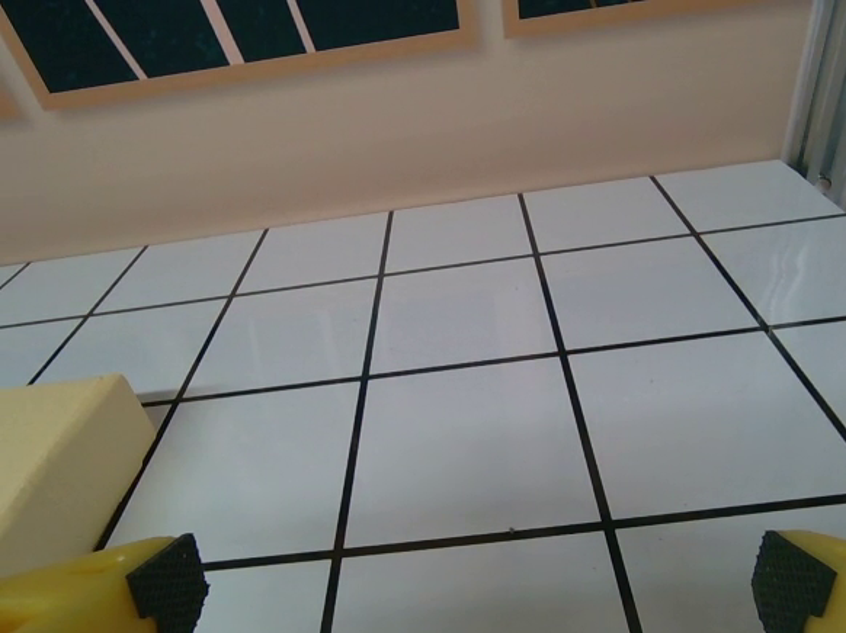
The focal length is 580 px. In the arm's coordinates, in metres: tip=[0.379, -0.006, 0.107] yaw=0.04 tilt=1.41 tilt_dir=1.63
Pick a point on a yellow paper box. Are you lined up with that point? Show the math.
Yellow paper box: pixel (58, 450)
Going straight down, the gripper lands: below the image
Error right in the image ~ -0.168 m
Error up in the image ~ 0.101 m
Image right, in the arm's axes = (cos(yaw), sin(yaw)) = (cos(0.04), sin(0.04)) = (0.999, 0.040)
Image up, in the arm's axes = (-sin(yaw), cos(yaw)) = (-0.040, 0.999)
Move = error right * image right + error up * image up = -0.168 * (0.999, 0.040) + 0.101 * (-0.040, 0.999) = (-0.172, 0.094) m
New position = tip + move = (0.379, -0.006) + (-0.172, 0.094) = (0.207, 0.088) m
Distance to move = sqrt((-0.172)**2 + 0.094**2) = 0.196 m
Lined up (within 0.02 m)? 0.196 >= 0.02, so no
